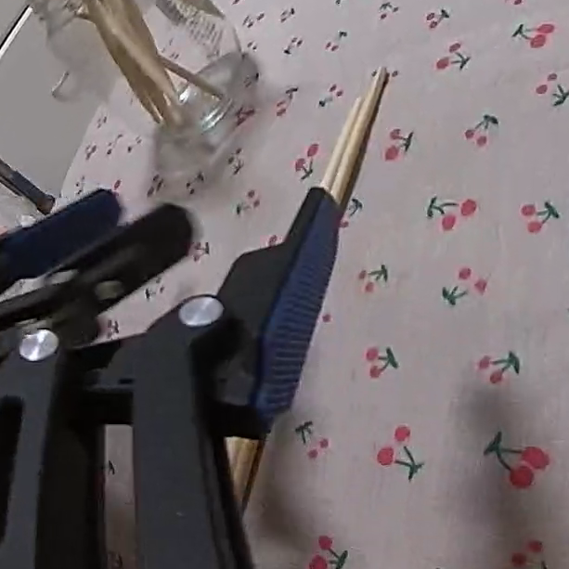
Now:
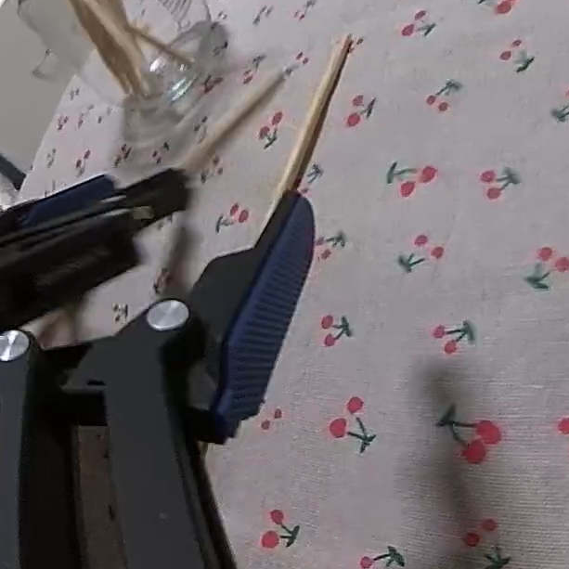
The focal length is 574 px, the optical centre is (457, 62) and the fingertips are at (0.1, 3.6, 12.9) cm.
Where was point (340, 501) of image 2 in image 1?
[388, 526]
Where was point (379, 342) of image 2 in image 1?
[424, 373]
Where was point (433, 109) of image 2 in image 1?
[472, 143]
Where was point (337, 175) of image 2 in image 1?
[377, 209]
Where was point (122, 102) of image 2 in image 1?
[153, 132]
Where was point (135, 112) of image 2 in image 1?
[167, 143]
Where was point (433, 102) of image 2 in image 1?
[471, 136]
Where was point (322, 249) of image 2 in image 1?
[365, 280]
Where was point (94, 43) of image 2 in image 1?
[123, 74]
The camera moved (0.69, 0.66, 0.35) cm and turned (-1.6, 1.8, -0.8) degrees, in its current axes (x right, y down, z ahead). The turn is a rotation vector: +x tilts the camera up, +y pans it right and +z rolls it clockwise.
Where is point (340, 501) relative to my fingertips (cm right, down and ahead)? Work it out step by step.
In image 1: (388, 526)
Lens distortion: too large to triangulate
Estimated depth ≈ 11.8 cm
Right of the camera ≈ -3.1 cm
Down from the camera ≈ 11.8 cm
From the fingertips = (right, down, depth) - fingertips = (-3.1, 11.8, 11.8) - (0.1, 3.6, 12.9) = (-3.2, 8.2, -1.1) cm
Between the fingers? no
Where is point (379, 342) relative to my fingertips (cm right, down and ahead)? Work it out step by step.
In image 1: (424, 373)
Lens distortion: too large to triangulate
Estimated depth ≈ 14.9 cm
Right of the camera ≈ -2.2 cm
Down from the camera ≈ 8.0 cm
From the fingertips = (right, down, depth) - fingertips = (-2.2, 8.0, 14.9) - (0.1, 3.6, 12.9) = (-2.3, 4.4, 2.0) cm
Between the fingers? no
